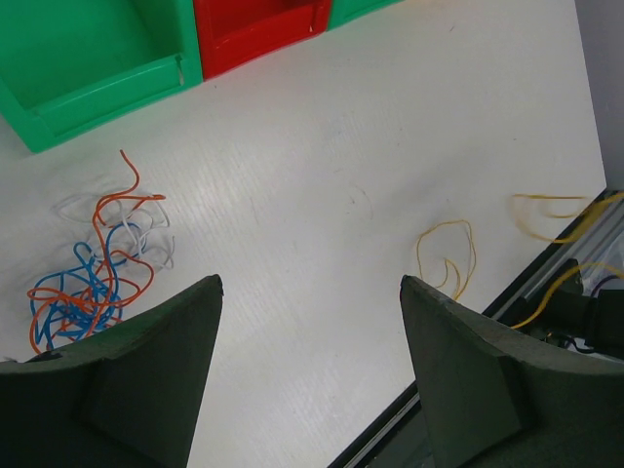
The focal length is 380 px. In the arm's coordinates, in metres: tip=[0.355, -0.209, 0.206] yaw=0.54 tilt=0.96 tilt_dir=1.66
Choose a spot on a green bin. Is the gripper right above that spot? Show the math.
Green bin: pixel (83, 62)
Going straight down, the gripper lands at: (188, 250)
Gap right in the image: about -0.070 m
Gap up in the image: about 0.132 m
Image right, in the arm's axes = (cos(yaw), sin(yaw)) = (cos(0.54), sin(0.54)) = (0.858, 0.514)
Image up, in the arm's axes = (-sin(yaw), cos(yaw)) = (-0.514, 0.858)
Move = gap right * image right + gap up * image up = -0.070 * (0.858, 0.514) + 0.132 * (-0.514, 0.858) = (-0.128, 0.077) m
New position = tip + move = (0.355, -0.209) + (-0.128, 0.077) = (0.227, -0.132) m
Length of the move = sqrt((-0.128)^2 + 0.077^2) = 0.149 m
Lined up (within 0.02 m)? 0.149 >= 0.02, so no
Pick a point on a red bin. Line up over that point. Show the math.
Red bin: pixel (239, 31)
Going straight down, the gripper lands at: (188, 250)
Gap right in the image: about 0.025 m
Gap up in the image: about 0.159 m
Image right, in the arm's axes = (cos(yaw), sin(yaw)) = (cos(0.54), sin(0.54)) = (0.858, 0.514)
Image up, in the arm's axes = (-sin(yaw), cos(yaw)) = (-0.514, 0.858)
Move = gap right * image right + gap up * image up = 0.025 * (0.858, 0.514) + 0.159 * (-0.514, 0.858) = (-0.060, 0.149) m
New position = tip + move = (0.355, -0.209) + (-0.060, 0.149) = (0.295, -0.060) m
Length of the move = sqrt((-0.060)^2 + 0.149^2) = 0.161 m
Lined up already (within 0.02 m)? 0.161 >= 0.02, so no
